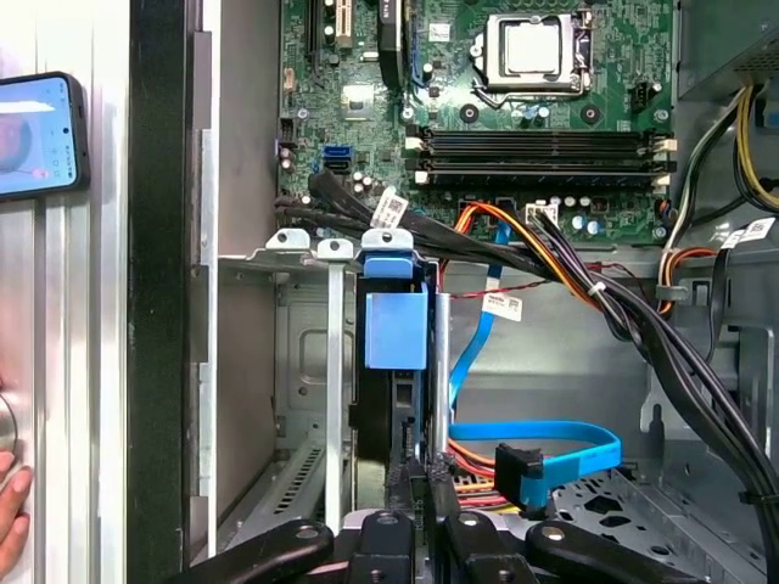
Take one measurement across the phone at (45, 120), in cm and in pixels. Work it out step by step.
Physical size ≈ 8.0 cm
Edges: (45, 73), (45, 195)
Apparent size = 195 - 73 = 122 px
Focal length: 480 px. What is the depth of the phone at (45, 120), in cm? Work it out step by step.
Depth = focal length · physical size / apparent size = 480 · 8.0 / 122 = 31.5 cm
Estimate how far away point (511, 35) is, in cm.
29.3
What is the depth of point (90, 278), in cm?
33.2
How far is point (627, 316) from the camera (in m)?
0.242
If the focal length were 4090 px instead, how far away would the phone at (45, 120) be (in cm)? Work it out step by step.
Depth = focal length · physical size / apparent size = 4090 · 8.0 / 122 = 268.2 cm
